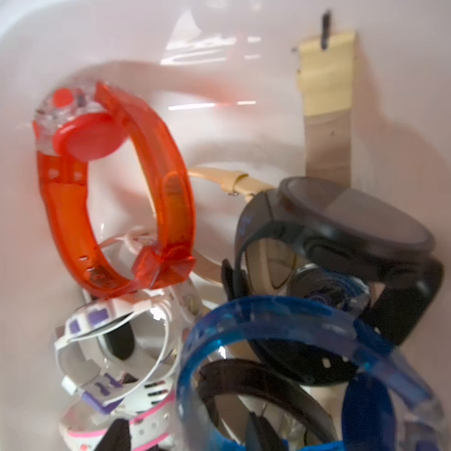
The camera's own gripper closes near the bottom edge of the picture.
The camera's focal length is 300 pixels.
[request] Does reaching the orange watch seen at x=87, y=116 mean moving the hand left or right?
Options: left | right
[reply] left
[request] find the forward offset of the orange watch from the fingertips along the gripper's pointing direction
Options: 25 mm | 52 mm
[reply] 52 mm
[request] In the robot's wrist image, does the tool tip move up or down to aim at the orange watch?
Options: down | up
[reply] up
